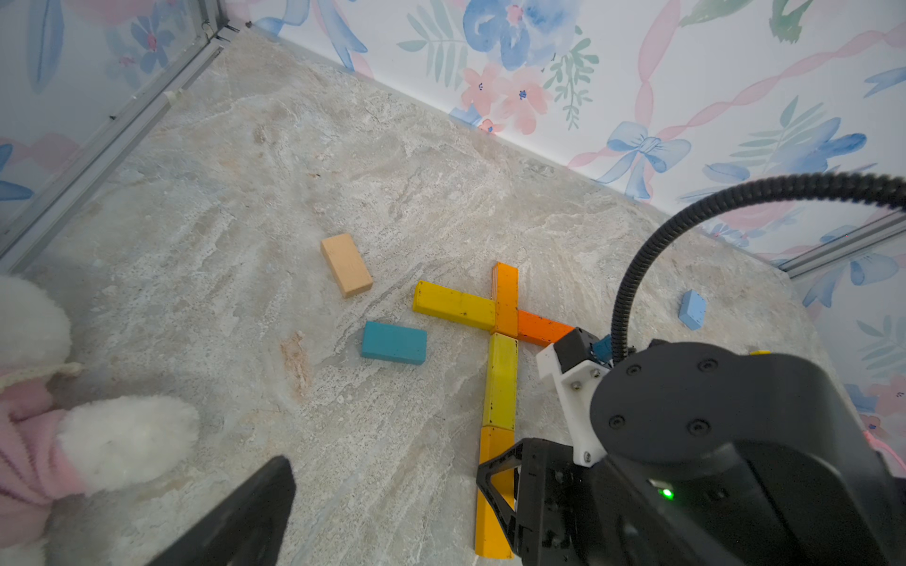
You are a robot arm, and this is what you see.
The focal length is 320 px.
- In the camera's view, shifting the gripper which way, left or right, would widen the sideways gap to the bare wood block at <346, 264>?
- Right
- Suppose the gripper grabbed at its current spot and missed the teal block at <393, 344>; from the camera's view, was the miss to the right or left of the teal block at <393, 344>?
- Right
